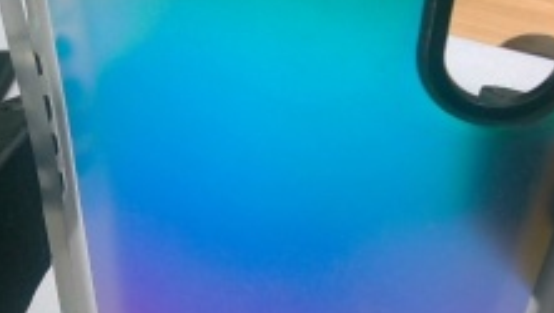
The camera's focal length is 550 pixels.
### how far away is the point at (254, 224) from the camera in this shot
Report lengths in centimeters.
8.4 centimeters

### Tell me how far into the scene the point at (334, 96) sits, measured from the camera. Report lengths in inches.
2.9 inches

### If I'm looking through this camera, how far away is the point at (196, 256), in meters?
0.086 meters

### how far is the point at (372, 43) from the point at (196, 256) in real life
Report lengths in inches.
1.7 inches

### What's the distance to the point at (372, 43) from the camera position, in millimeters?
70 millimeters

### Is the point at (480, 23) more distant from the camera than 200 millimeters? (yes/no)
yes

